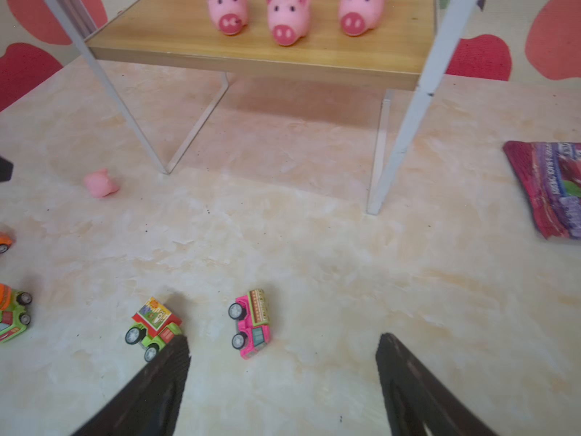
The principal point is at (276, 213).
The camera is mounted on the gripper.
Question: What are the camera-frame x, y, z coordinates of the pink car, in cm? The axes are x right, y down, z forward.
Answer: [-3.0, 8.6, 21.8]

